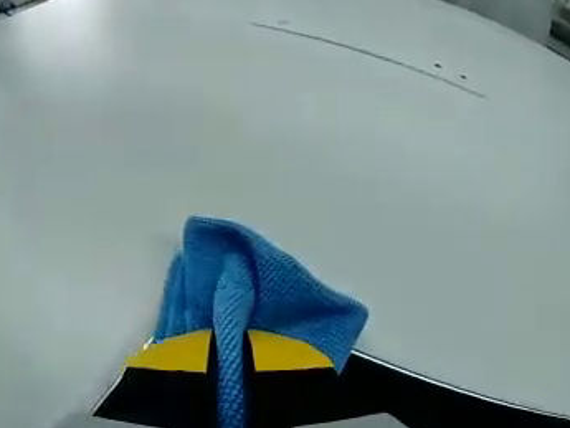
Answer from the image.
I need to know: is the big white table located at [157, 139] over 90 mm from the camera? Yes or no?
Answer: Yes.
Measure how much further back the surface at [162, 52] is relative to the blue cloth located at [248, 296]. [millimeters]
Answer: 185 mm.
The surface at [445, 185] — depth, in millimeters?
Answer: 220 mm.
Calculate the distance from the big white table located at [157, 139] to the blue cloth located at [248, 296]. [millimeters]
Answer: 141 mm.
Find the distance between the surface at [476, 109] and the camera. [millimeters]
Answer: 307 mm.
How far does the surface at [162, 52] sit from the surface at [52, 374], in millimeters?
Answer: 307 mm.
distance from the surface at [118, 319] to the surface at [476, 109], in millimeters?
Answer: 354 mm.
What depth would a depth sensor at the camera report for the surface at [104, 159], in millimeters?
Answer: 194 mm.
